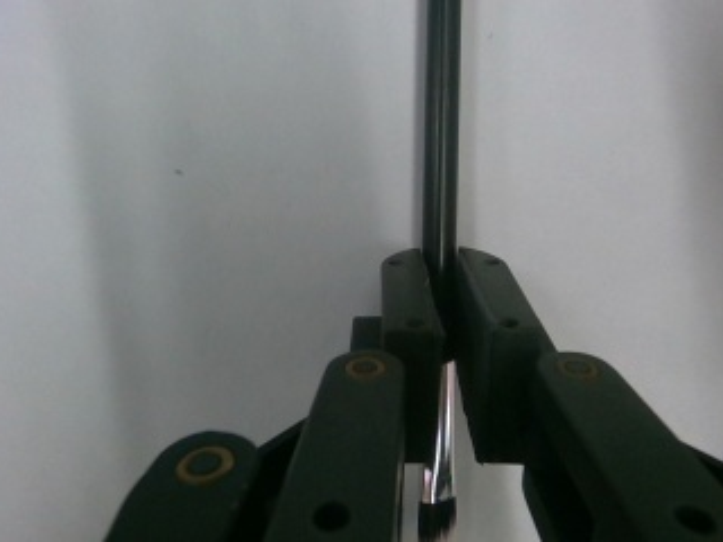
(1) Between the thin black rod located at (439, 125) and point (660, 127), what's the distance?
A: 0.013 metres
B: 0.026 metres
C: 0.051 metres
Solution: C
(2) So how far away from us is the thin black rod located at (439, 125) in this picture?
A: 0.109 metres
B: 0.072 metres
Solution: A
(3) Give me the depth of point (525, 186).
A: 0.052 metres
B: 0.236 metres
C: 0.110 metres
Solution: C
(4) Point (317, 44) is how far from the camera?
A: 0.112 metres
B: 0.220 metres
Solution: A
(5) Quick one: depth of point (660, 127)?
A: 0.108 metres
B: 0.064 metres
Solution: A
